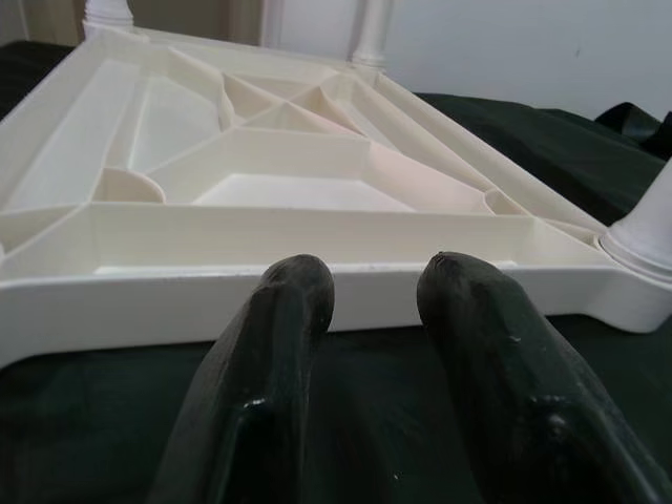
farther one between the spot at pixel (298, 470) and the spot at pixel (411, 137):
The spot at pixel (411, 137).
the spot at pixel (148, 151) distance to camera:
27.9 centimetres.
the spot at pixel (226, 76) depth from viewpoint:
38.9 centimetres.
